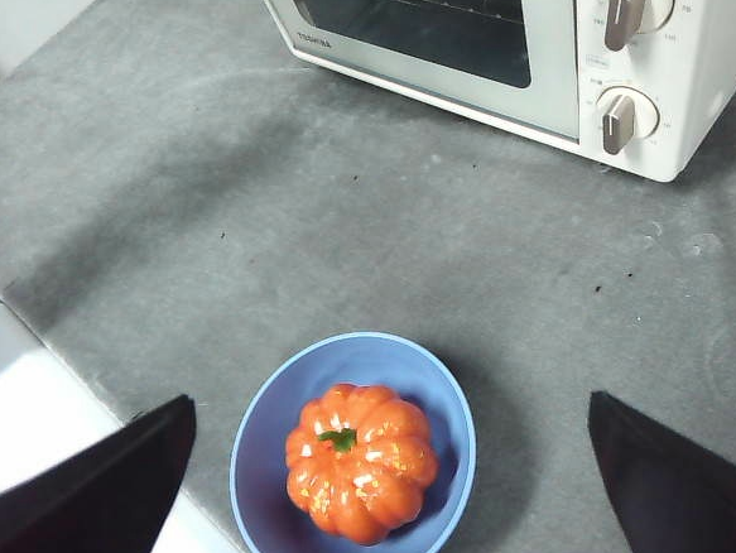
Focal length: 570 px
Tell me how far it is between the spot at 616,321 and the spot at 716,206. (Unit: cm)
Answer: Best guess: 10.4 cm.
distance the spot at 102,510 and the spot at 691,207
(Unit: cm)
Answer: About 38.0 cm.
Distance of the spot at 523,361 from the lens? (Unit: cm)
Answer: Its depth is about 35.0 cm.
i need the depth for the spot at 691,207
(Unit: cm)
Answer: 36.5 cm from the camera.
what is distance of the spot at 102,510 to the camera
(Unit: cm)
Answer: About 9.2 cm from the camera.
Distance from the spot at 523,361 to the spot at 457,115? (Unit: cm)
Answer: The distance is about 22.4 cm.
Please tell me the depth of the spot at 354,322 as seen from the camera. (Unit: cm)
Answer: The camera is 40.3 cm from the spot at 354,322.
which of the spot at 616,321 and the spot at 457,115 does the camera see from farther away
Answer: It would be the spot at 457,115.
